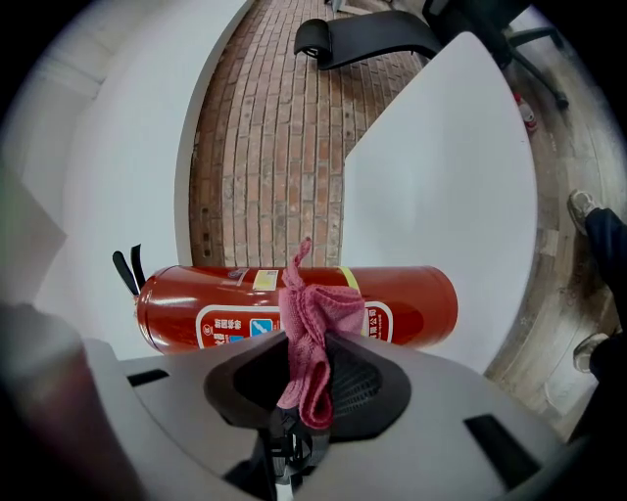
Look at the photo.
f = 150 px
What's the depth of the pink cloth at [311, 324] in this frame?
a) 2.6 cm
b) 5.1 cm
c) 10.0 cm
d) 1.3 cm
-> c
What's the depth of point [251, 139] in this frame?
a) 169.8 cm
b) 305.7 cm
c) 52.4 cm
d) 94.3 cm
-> c
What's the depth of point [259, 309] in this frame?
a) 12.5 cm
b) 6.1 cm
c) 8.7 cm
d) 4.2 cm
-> a
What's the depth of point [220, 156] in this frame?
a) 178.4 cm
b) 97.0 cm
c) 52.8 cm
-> c
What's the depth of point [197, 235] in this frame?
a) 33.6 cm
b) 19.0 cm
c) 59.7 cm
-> c
